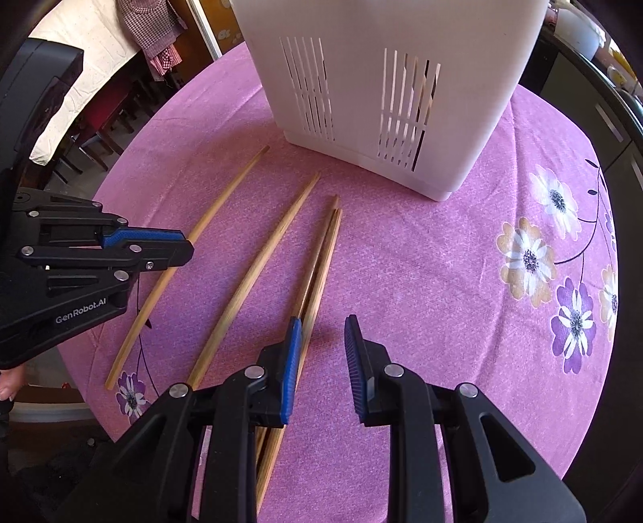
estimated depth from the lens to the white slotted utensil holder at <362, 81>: 0.09 m.
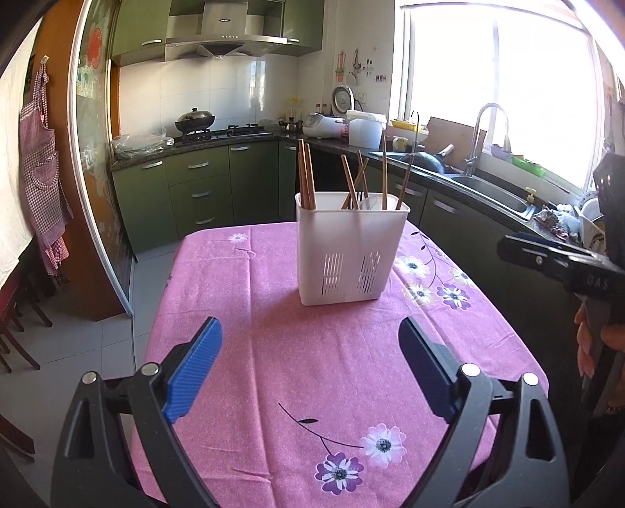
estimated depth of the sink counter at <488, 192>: 0.93 m.
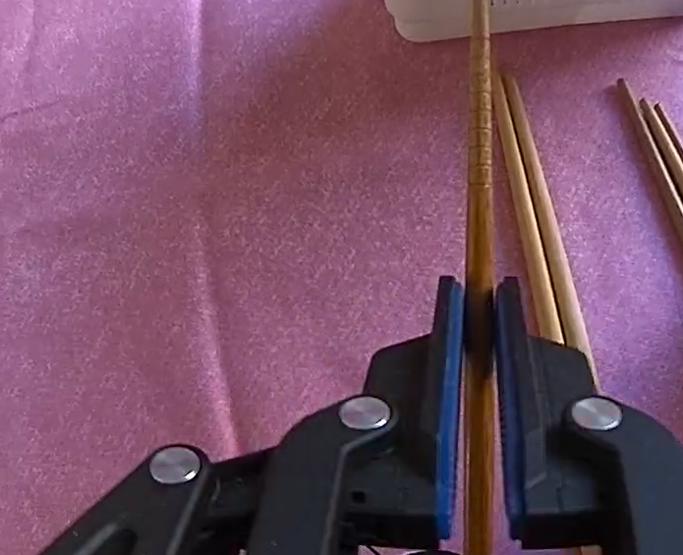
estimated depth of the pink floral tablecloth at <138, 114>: 0.22 m.
